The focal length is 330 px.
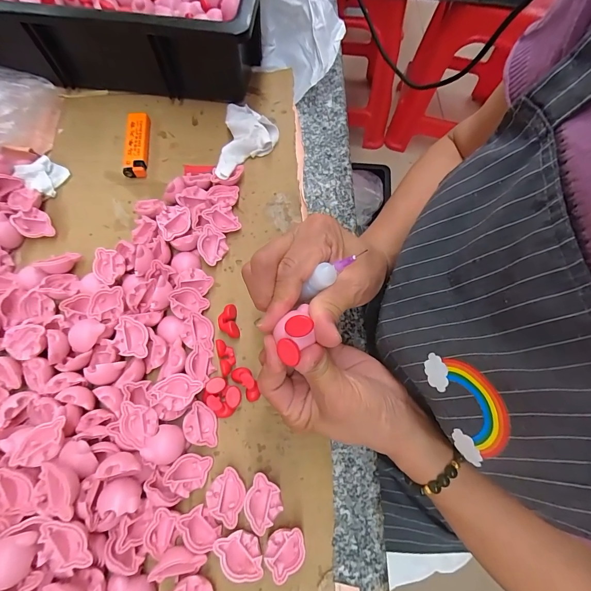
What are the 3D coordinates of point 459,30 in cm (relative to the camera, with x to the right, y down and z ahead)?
(51.5, -83.2, 103.1)

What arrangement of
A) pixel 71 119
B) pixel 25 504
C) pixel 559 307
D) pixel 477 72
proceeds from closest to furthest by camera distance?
1. pixel 559 307
2. pixel 25 504
3. pixel 71 119
4. pixel 477 72

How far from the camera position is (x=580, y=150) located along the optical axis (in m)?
0.17

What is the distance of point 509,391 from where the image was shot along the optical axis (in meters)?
0.17

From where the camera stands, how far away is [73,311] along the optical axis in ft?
0.94

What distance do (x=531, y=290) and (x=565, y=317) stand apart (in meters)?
0.02

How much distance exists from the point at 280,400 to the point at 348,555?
13.8 centimetres

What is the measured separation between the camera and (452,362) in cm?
19.9

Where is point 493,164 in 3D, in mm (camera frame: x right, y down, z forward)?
(123, -82, 205)

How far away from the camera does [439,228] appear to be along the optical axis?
0.743ft

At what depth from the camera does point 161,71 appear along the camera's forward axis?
0.37 meters

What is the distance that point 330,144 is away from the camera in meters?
0.40

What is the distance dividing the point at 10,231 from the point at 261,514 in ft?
1.13

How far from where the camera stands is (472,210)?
21.3cm

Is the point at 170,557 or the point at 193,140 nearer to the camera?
the point at 170,557

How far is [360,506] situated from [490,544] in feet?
0.30

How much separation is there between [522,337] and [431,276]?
0.07m

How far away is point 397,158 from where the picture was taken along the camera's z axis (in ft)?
4.54

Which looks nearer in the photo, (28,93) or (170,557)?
(170,557)

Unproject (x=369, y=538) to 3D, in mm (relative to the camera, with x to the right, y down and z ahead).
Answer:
(58, 189, 256)

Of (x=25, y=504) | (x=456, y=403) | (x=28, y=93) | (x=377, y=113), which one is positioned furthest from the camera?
(x=377, y=113)

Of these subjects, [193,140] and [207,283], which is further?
[193,140]

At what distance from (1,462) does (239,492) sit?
175 mm
